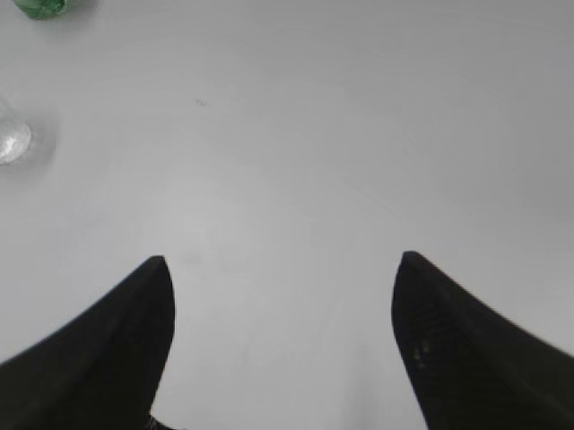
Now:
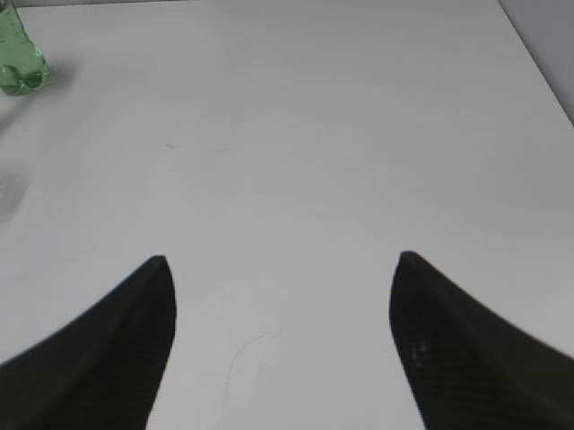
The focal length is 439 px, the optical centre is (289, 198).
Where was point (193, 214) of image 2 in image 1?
[218, 178]
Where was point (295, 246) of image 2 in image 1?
[317, 227]
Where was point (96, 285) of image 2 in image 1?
[126, 248]
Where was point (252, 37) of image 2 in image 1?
out of view
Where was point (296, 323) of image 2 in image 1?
[311, 309]
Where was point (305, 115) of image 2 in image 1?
[343, 61]
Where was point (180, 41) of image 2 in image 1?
out of view
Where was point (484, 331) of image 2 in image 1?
on the gripper
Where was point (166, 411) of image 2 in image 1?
[191, 379]
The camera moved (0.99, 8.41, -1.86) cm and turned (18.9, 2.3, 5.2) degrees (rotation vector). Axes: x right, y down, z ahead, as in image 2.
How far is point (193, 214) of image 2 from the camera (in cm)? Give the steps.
In image 1: (218, 178)
Lens distortion: small
With the camera's turn undone = (218, 178) rotated by (-18.9, -2.3, -5.2) degrees = (201, 334)
Parallax in y = 334 - 214 = 120 px
Pixels from centre = 334 - 198 = 136 px
Depth = (focal length * move down - pixels from centre * move ahead) / parallax = (439 * 8.41 - 136 * (-1.86)) / 120 = (3691.99 - (-252.96)) / 120 = 3944.95 / 120 = 32.9 cm
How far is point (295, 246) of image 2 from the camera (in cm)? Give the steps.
In image 1: (317, 227)
Lens distortion: small
With the camera's turn undone = (317, 227) rotated by (-18.9, -2.3, -5.2) degrees = (310, 379)
Parallax in y = 379 - 246 = 133 px
Pixels from centre = 379 - 198 = 181 px
Depth = (focal length * move down - pixels from centre * move ahead) / parallax = (439 * 8.41 - 181 * (-1.86)) / 133 = (3691.99 - (-336.66)) / 133 = 4028.65 / 133 = 30.3 cm
